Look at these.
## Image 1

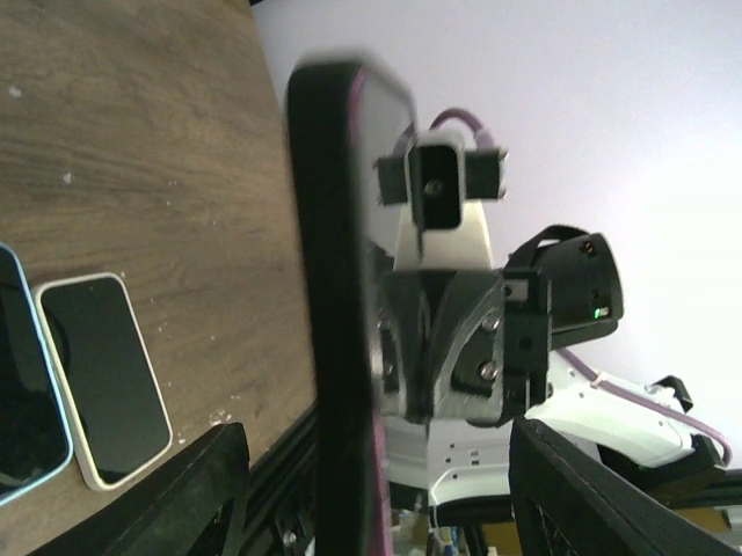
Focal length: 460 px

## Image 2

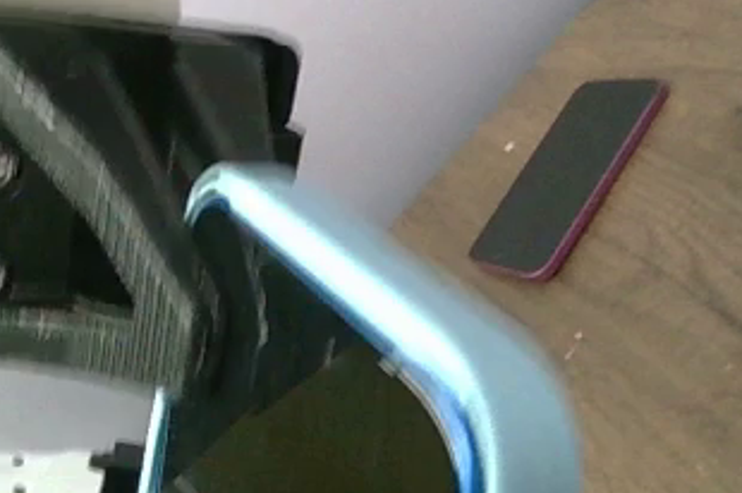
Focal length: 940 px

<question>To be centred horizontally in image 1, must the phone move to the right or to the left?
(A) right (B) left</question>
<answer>(A)</answer>
